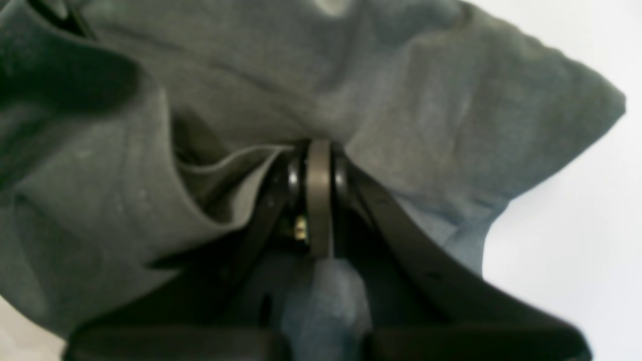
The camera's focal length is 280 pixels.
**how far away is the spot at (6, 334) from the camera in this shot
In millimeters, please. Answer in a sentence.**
The z-distance from the camera to the spot at (6, 334) is 107 mm.

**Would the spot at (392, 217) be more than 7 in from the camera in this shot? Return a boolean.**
False

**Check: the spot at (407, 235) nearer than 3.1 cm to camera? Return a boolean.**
False

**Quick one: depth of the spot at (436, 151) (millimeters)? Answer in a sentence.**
From where the picture was taken, the spot at (436, 151) is about 112 mm away.

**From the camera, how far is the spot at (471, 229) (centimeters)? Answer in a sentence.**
From where the picture was taken, the spot at (471, 229) is about 12.4 cm away.

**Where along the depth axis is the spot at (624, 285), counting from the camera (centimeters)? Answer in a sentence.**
Measured from the camera, the spot at (624, 285) is 15.2 cm away.

